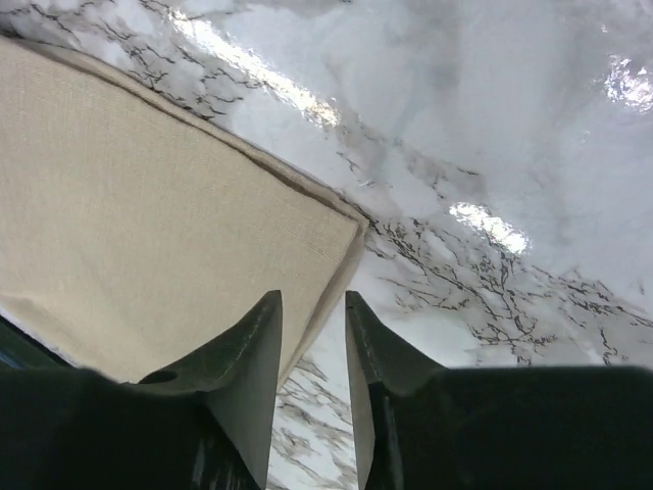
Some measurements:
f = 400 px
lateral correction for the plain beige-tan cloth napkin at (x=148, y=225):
Left.
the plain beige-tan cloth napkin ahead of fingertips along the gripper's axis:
9cm.
